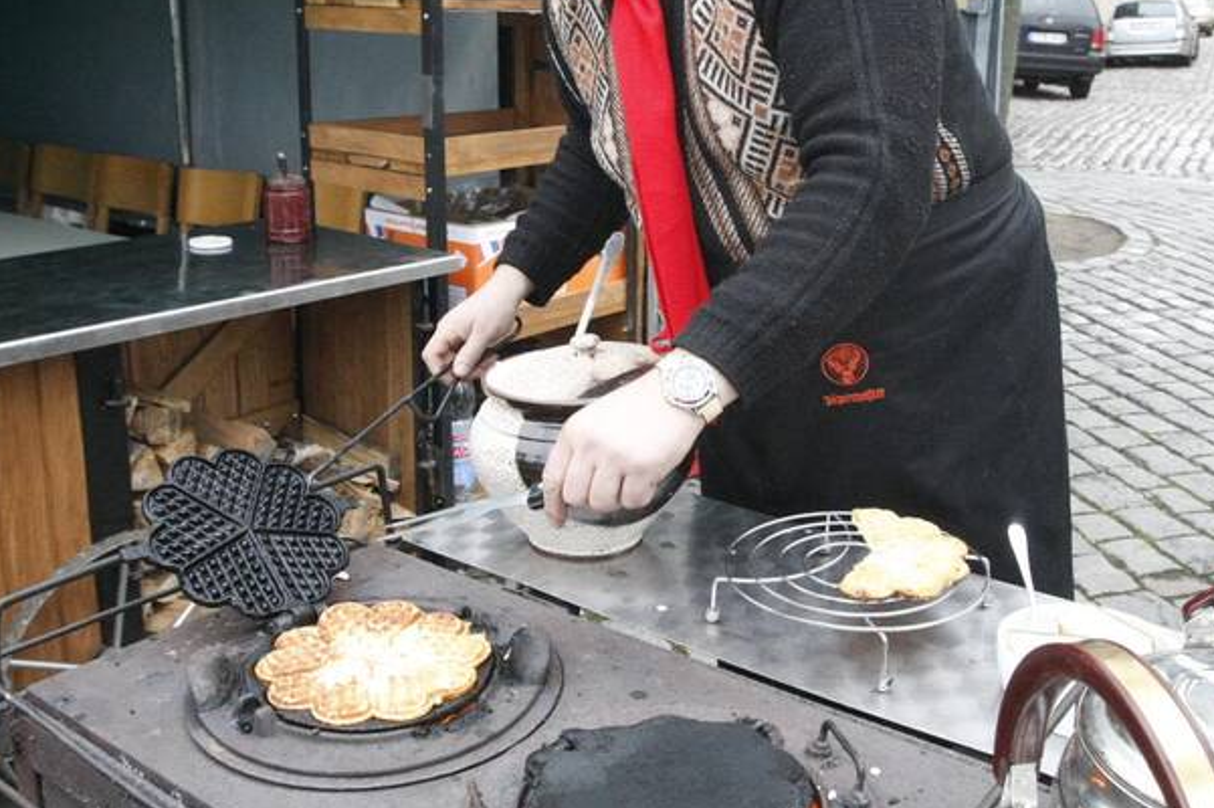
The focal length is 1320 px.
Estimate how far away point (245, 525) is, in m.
1.743
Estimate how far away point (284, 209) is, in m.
4.004
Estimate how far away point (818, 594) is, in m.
1.761
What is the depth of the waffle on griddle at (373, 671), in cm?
147.8
